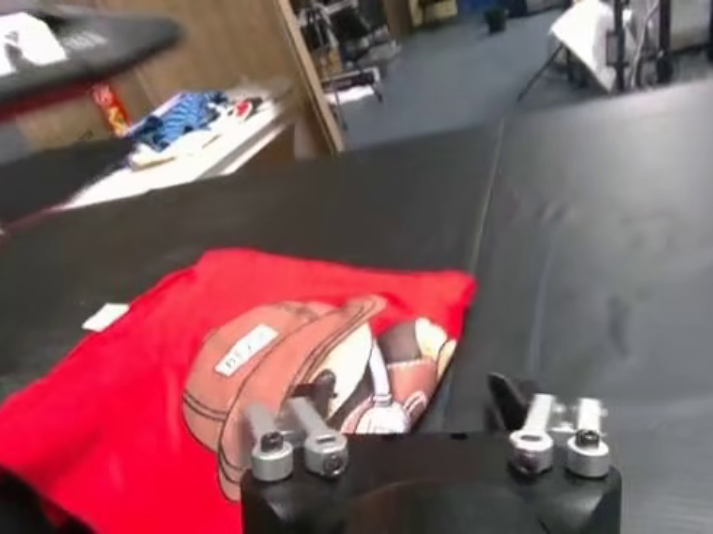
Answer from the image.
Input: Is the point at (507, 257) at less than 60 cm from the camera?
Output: Yes
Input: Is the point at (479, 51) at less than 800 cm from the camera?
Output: Yes
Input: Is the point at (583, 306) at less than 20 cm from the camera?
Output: No
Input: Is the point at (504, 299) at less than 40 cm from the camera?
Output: Yes
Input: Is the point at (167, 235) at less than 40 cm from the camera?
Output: No
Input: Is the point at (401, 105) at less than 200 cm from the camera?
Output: No
